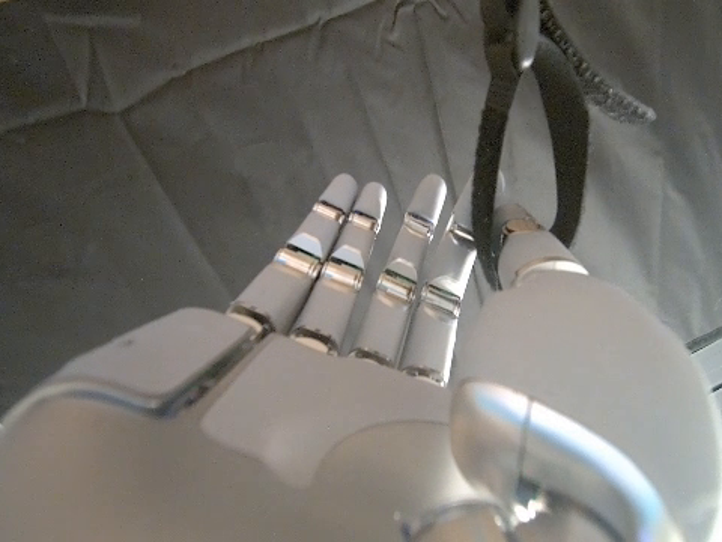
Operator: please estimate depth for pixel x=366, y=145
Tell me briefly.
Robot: Estimated at 19.5 inches.
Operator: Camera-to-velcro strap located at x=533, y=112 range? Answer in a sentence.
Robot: It's about 19.8 inches away.
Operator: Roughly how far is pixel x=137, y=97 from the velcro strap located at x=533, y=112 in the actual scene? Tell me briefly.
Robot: About 21.4 inches, straight-line.
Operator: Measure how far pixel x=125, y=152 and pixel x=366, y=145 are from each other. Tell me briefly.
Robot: Approximately 12.1 inches.
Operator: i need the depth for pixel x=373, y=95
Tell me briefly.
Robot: Estimated at 18.7 inches.
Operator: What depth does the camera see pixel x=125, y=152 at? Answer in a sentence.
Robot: That's 18.9 inches.
